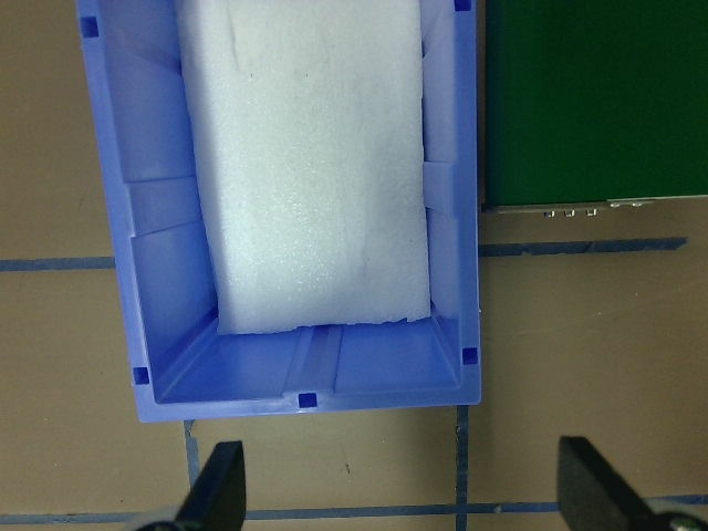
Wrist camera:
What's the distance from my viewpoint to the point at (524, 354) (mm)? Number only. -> 446
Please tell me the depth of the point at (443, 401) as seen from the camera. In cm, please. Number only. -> 30.7
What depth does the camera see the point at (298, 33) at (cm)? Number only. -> 36.3
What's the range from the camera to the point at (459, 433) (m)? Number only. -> 0.462
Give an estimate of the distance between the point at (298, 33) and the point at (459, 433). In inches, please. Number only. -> 14.0
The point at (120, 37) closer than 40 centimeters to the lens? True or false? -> True.
